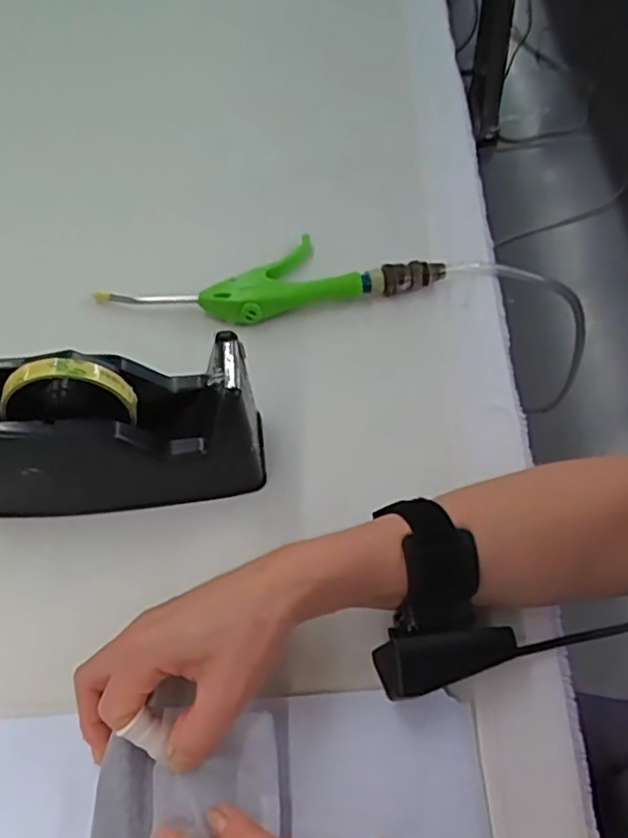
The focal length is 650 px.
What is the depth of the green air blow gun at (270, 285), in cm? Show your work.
Endpoints: (95, 299), (445, 264)
Actual size ≈ 29.1 cm
Size in the image = sqrt((445 - 95)^2 + (299 - 264)^2) = 352 px
Distance = focal length * actual size / size in the image = 650 * 29.1 / 352 = 53.7 cm
